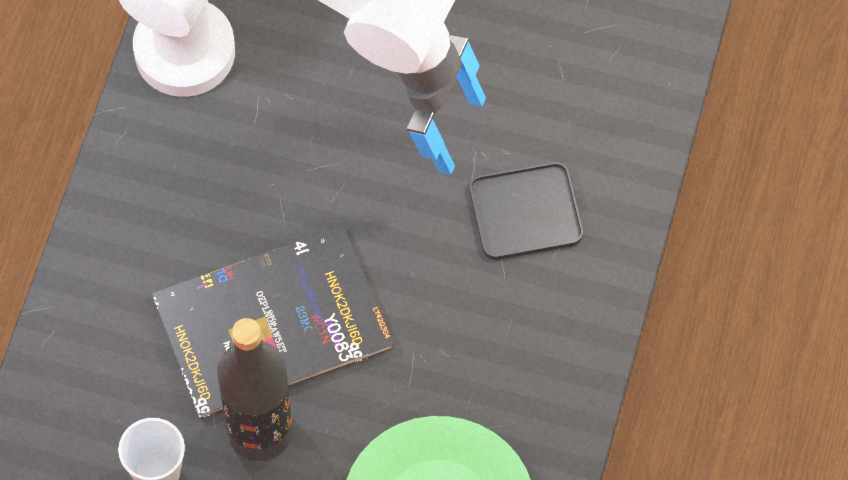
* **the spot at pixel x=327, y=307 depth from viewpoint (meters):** 3.39
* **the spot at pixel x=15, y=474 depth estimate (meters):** 3.32
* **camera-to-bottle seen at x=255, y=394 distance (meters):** 3.14
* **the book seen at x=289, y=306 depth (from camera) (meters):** 3.39
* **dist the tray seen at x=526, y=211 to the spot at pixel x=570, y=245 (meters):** 0.07
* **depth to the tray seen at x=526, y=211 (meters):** 3.45
